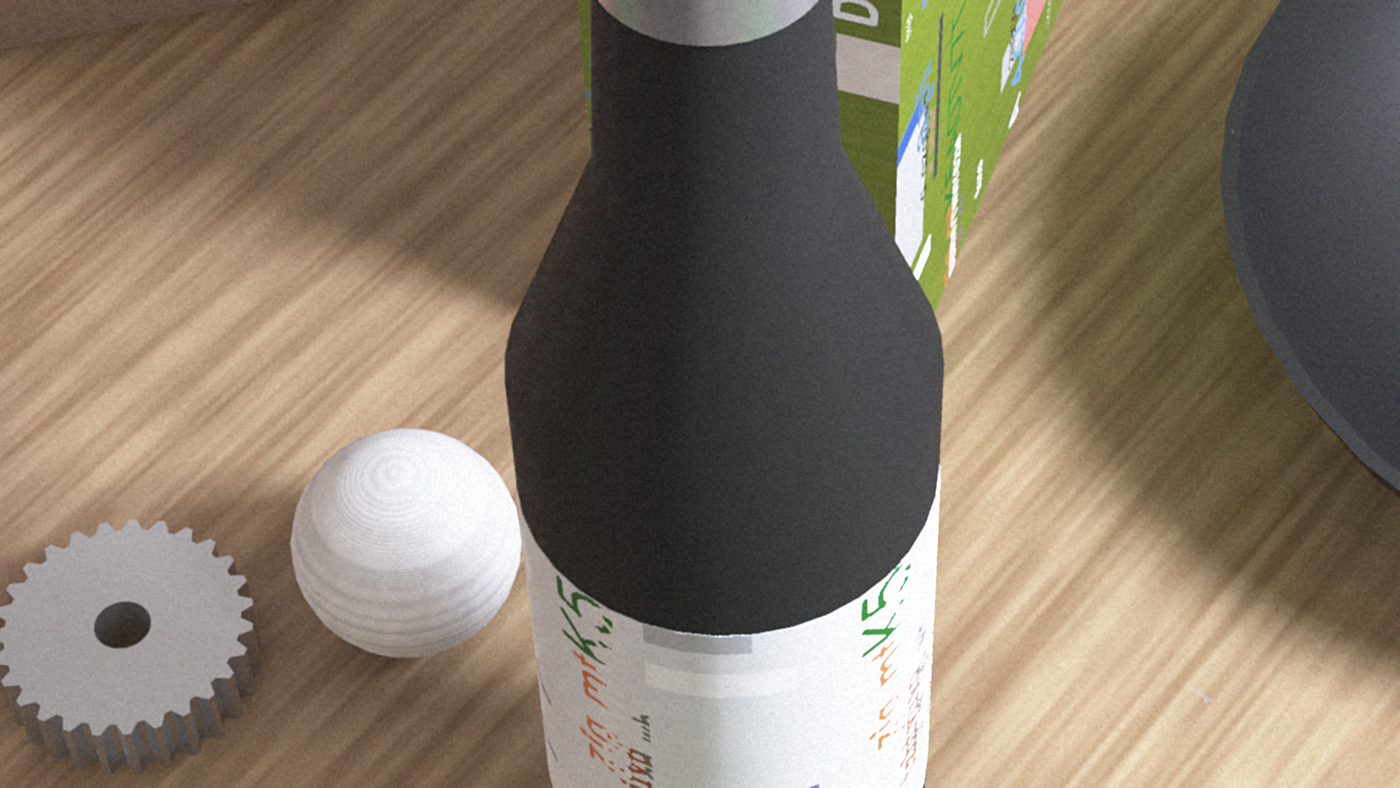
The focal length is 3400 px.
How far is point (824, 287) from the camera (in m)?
0.43
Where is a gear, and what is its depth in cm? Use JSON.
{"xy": [144, 680], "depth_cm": 58.4}
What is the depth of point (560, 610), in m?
0.48
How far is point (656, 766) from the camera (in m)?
0.49
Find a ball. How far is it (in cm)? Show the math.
Location: (405, 542)
Edge pixels: (338, 635), (472, 451)
Span in the image = √((472 − 338)² + (635 − 451)²) = 228 px
Actual span ≈ 3.9 cm
Distance from the camera = focal length × actual span ÷ span in the image = 3400 × 3.9 ÷ 228 = 58.2 cm
